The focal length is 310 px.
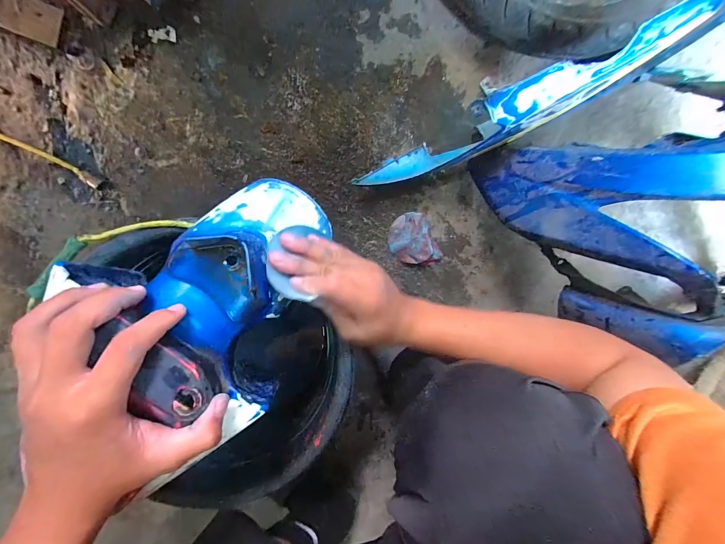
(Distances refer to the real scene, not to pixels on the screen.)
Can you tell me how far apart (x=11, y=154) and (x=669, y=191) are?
982 mm

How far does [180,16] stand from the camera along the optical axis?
525mm

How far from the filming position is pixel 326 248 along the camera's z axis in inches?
11.89

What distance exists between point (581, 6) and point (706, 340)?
1.738 feet

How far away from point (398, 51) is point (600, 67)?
31.4 centimetres

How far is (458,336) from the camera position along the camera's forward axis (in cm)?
34.0

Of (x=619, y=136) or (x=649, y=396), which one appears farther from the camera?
(x=619, y=136)

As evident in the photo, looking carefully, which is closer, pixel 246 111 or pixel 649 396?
pixel 649 396

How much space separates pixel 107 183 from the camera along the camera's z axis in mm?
568

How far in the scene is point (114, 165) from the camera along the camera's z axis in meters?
0.56

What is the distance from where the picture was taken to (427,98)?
575mm

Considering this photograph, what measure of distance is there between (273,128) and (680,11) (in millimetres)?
594

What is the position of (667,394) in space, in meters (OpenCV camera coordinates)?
(0.236, 0.095, 0.243)

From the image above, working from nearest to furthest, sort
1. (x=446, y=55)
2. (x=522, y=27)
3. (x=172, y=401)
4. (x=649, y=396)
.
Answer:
(x=172, y=401) → (x=649, y=396) → (x=522, y=27) → (x=446, y=55)

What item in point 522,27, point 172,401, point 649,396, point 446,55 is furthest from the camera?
point 446,55

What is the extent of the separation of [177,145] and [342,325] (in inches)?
19.12

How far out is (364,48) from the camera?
0.56m

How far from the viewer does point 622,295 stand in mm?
403

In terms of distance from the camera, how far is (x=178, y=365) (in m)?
0.22

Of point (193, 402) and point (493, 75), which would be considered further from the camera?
point (493, 75)

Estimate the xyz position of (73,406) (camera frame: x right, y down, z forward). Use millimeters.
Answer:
(-171, 80, 186)

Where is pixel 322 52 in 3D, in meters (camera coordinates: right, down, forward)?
(-0.070, -0.385, 0.553)

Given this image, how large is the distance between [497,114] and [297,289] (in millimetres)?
386
